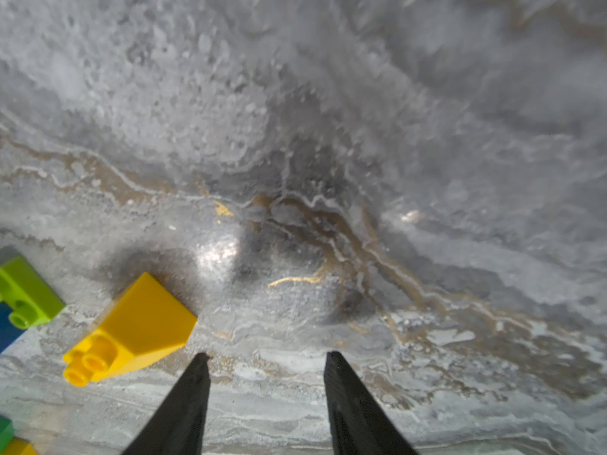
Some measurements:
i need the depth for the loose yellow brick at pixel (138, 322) 0.090 meters, roughly.
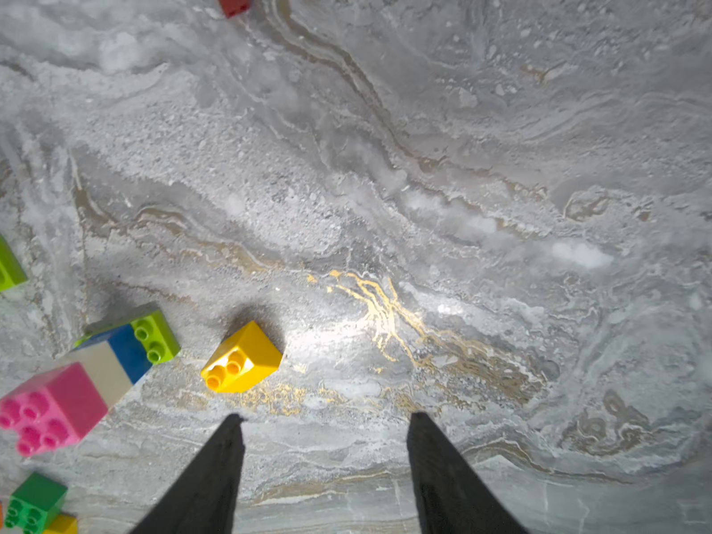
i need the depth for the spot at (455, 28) 0.148 meters, roughly.
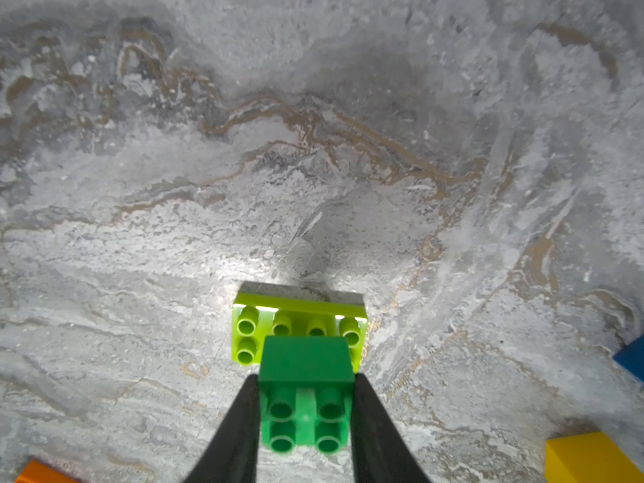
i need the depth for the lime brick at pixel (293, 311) 0.125 meters, roughly.
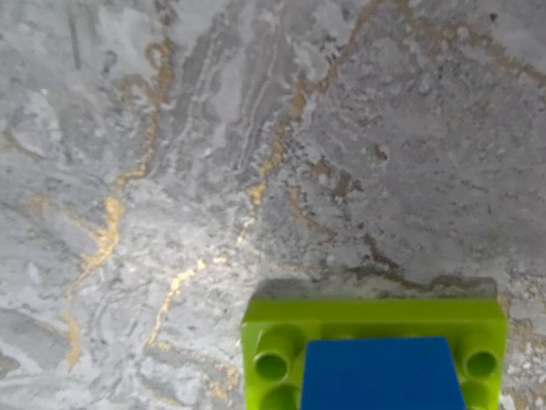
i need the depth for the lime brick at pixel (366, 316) 0.103 meters, roughly.
